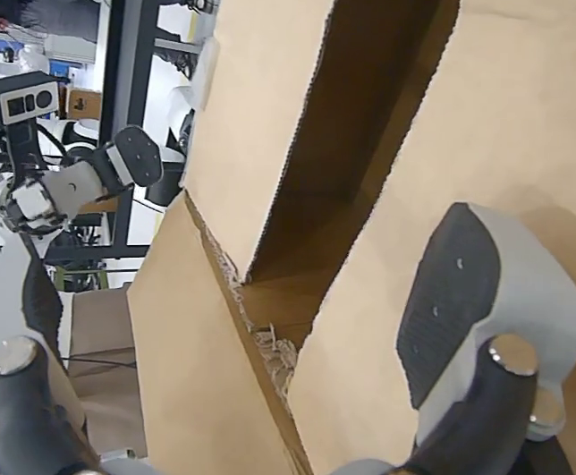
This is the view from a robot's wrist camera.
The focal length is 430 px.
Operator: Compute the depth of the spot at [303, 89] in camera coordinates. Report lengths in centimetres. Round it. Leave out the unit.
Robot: 19
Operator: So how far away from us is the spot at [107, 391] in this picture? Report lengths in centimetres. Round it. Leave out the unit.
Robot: 83
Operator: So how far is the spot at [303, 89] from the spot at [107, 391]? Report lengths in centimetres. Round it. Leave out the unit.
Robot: 81
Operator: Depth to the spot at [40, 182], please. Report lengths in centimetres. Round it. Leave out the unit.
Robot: 37
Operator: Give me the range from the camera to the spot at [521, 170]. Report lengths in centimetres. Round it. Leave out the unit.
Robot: 10
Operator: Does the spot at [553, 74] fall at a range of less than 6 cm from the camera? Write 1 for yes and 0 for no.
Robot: 0
